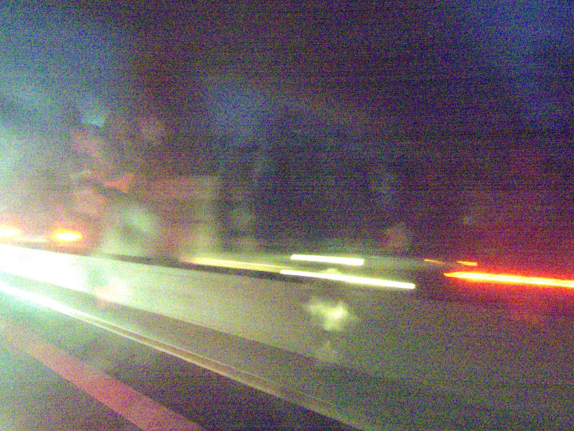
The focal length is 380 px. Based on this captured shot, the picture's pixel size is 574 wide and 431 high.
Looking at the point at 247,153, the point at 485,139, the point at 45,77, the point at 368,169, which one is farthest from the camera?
the point at 247,153

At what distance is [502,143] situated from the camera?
2114 centimetres

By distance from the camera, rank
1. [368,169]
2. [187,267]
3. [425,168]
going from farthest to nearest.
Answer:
[368,169] > [425,168] > [187,267]

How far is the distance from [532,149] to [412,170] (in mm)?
18587

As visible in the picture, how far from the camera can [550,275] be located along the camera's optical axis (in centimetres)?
574

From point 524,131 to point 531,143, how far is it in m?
3.59

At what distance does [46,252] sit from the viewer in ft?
23.7

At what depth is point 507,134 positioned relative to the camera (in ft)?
64.0

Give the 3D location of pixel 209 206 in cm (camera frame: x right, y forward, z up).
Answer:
(-1120, 5437, 124)

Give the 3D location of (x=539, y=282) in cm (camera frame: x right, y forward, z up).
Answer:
(365, 576, -94)

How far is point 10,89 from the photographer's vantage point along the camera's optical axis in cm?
101

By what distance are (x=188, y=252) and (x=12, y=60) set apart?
512cm

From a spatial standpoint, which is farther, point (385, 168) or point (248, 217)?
point (248, 217)

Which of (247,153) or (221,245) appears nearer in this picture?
(221,245)

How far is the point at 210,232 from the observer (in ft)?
167

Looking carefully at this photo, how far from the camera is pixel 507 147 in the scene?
2227 cm

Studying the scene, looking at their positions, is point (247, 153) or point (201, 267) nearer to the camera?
point (201, 267)

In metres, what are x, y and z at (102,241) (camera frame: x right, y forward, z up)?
(-30.00, 60.38, -4.07)

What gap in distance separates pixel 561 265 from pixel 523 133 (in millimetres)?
16450

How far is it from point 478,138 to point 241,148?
34236 mm

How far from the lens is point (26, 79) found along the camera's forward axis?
3.50ft

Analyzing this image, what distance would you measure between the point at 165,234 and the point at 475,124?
47.3m

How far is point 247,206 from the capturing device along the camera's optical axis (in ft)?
178
